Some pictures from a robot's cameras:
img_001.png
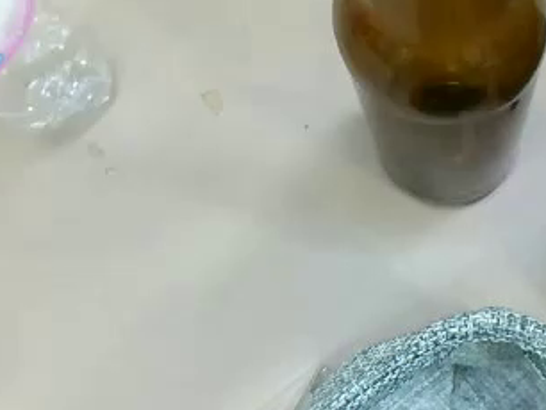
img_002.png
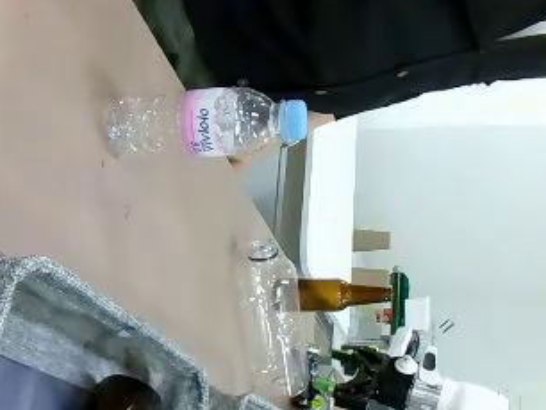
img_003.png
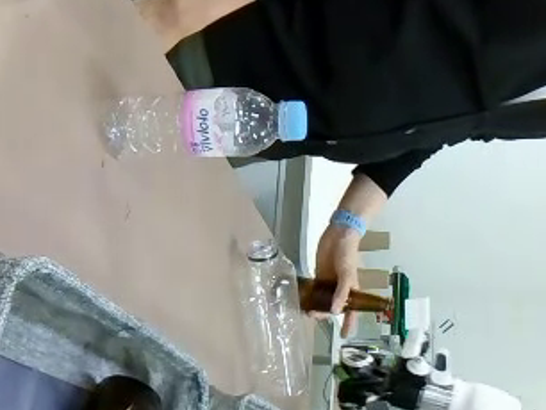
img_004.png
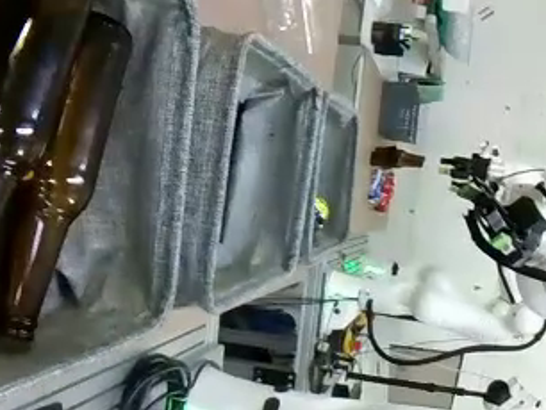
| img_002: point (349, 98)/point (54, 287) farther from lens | point (349, 98) |
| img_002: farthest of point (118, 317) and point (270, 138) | point (270, 138) |
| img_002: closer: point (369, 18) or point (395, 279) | point (369, 18) |
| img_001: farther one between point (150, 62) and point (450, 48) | point (150, 62) |
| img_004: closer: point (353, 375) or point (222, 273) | point (222, 273) |
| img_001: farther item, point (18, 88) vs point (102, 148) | point (102, 148) |
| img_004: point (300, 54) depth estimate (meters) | 0.950 |
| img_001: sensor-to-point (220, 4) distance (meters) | 0.292 |
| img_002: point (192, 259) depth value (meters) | 0.711 |
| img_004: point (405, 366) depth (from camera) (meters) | 2.732 |
